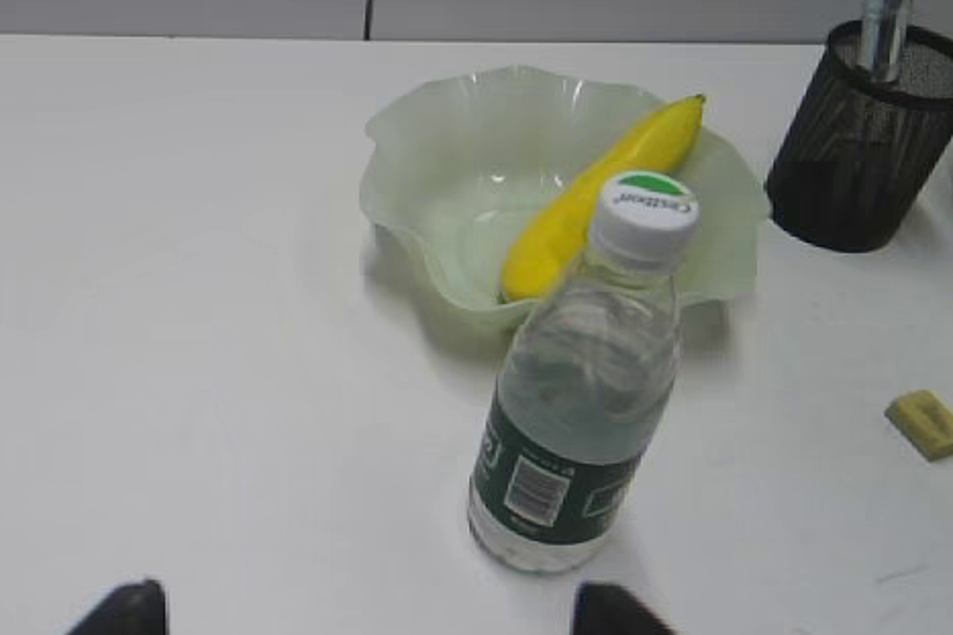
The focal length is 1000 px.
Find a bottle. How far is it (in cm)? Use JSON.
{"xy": [584, 380], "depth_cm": 33.9}
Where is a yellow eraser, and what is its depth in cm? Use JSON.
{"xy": [917, 413], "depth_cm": 47.8}
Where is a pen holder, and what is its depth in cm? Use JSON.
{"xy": [862, 148], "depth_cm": 53.6}
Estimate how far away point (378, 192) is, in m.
0.52
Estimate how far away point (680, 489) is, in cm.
45.1
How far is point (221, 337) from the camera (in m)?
0.50
